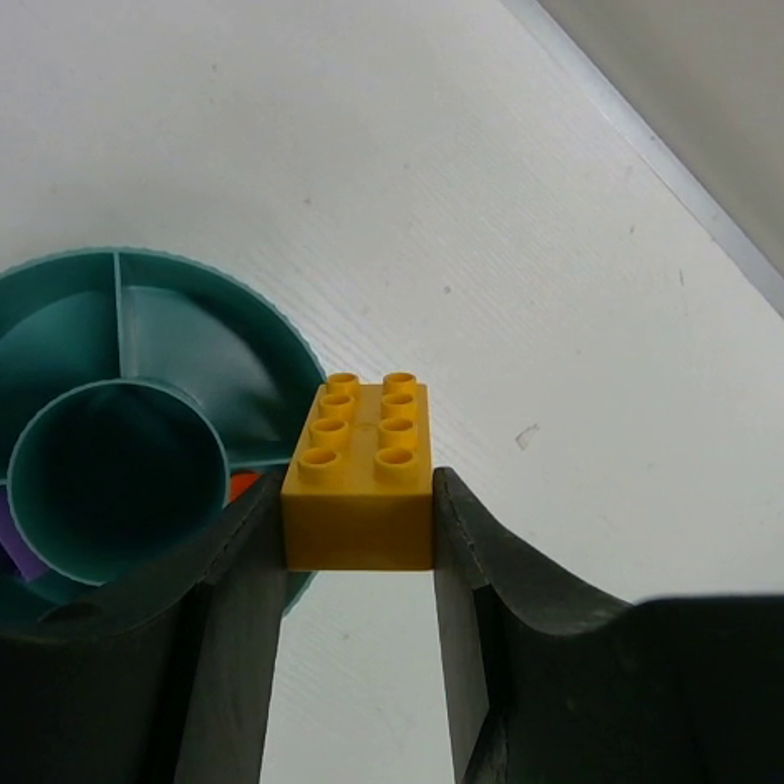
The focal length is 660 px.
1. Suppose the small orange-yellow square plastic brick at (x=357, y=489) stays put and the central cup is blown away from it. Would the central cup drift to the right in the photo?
no
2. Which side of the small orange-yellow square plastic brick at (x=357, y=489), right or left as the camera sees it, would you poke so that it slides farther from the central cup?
left
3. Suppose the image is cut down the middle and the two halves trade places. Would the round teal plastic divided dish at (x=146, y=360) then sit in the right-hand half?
yes
